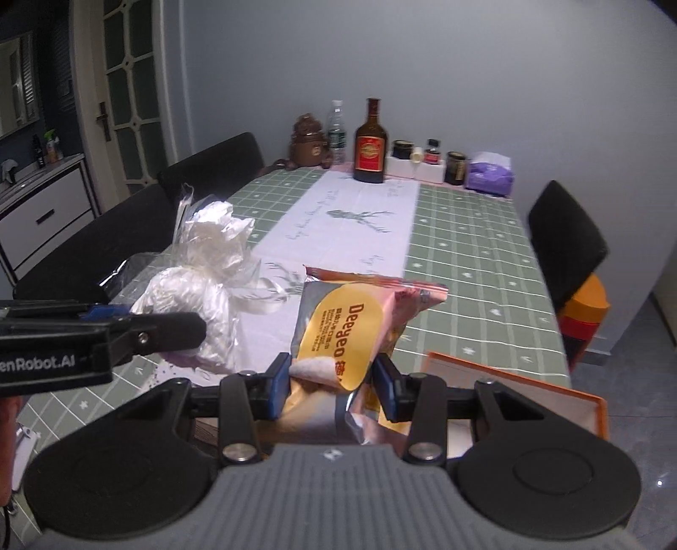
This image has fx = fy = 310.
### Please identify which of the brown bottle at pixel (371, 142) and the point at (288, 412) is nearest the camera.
the point at (288, 412)

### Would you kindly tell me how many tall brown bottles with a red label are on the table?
There is one tall brown bottle with a red label.

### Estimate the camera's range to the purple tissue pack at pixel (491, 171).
0.859 m

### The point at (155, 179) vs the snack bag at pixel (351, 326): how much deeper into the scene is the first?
1.352 m

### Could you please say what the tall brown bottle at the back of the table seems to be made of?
It seems to be glass.

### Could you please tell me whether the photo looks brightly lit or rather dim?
The photo looks rather dim, with soft, muted indoor lighting.

